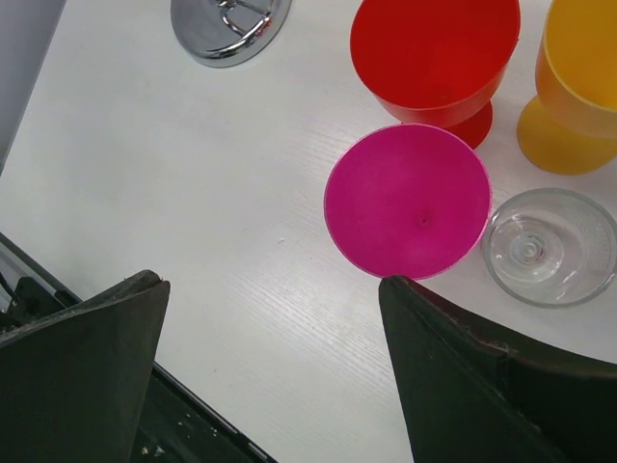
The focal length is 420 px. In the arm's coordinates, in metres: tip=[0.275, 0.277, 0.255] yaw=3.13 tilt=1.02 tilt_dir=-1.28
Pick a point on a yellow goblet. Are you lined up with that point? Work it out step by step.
Yellow goblet: at (613, 69)
Where the gripper would land if lowered straight down: (393, 269)
Gap right in the picture: about 0.147 m
Gap up in the picture: about 0.125 m
Picture right, in the arm's axes = (cos(yaw), sin(yaw)) = (cos(3.13), sin(3.13)) = (-1.000, 0.012)
Picture up, in the arm's axes = (-sin(yaw), cos(yaw)) = (-0.012, -1.000)
Move = gap right * picture right + gap up * picture up = 0.147 * (-1.000, 0.012) + 0.125 * (-0.012, -1.000) = (-0.148, -0.123) m
New position = tip + move = (0.275, 0.277) + (-0.148, -0.123) = (0.127, 0.154) m
Length of the move = sqrt((-0.148)^2 + (-0.123)^2) = 0.192 m
Lined up (within 0.02 m)? 0.192 >= 0.02, so no
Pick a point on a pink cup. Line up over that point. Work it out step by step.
Pink cup: at (409, 193)
Where the gripper would land if lowered straight down: (393, 269)
Gap right in the picture: about 0.026 m
Gap up in the picture: about 0.055 m
Picture right, in the arm's axes = (cos(yaw), sin(yaw)) = (cos(3.13), sin(3.13)) = (-1.000, 0.012)
Picture up, in the arm's axes = (-sin(yaw), cos(yaw)) = (-0.012, -1.000)
Move = gap right * picture right + gap up * picture up = 0.026 * (-1.000, 0.012) + 0.055 * (-0.012, -1.000) = (-0.027, -0.055) m
New position = tip + move = (0.275, 0.277) + (-0.027, -0.055) = (0.248, 0.222) m
Length of the move = sqrt((-0.027)^2 + (-0.055)^2) = 0.061 m
Lined up before the move (within 0.02 m)? 0.061 >= 0.02, so no
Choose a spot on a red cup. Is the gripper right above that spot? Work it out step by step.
Red cup: at (431, 45)
Where the gripper would land if lowered straight down: (393, 269)
Gap right in the picture: about 0.044 m
Gap up in the picture: about 0.148 m
Picture right, in the arm's axes = (cos(yaw), sin(yaw)) = (cos(3.13), sin(3.13)) = (-1.000, 0.012)
Picture up, in the arm's axes = (-sin(yaw), cos(yaw)) = (-0.012, -1.000)
Move = gap right * picture right + gap up * picture up = 0.044 * (-1.000, 0.012) + 0.148 * (-0.012, -1.000) = (-0.046, -0.147) m
New position = tip + move = (0.275, 0.277) + (-0.046, -0.147) = (0.229, 0.130) m
Length of the move = sqrt((-0.046)^2 + (-0.147)^2) = 0.154 m
Lined up (within 0.02 m)? 0.154 >= 0.02, so no
